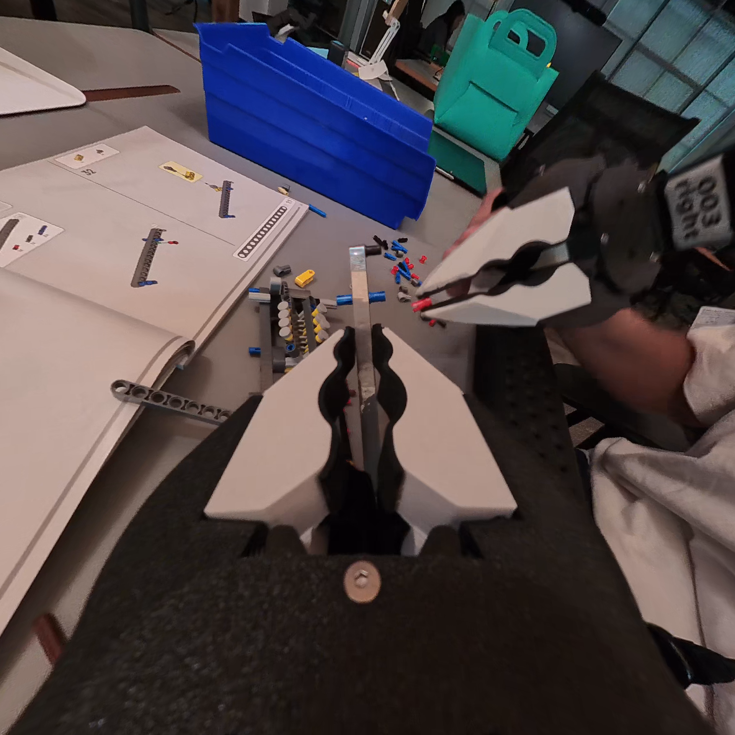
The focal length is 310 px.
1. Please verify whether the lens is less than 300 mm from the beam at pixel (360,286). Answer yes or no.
Yes.
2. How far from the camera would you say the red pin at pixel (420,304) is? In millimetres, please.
157 mm.
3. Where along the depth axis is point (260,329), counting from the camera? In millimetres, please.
236 mm.
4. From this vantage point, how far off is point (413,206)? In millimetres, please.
415 mm.
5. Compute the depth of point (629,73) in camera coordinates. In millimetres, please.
4807 mm.
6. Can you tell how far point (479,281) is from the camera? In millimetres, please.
189 mm.
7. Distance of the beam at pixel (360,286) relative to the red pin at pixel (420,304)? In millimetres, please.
33 mm.
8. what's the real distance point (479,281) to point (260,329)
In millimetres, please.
159 mm.
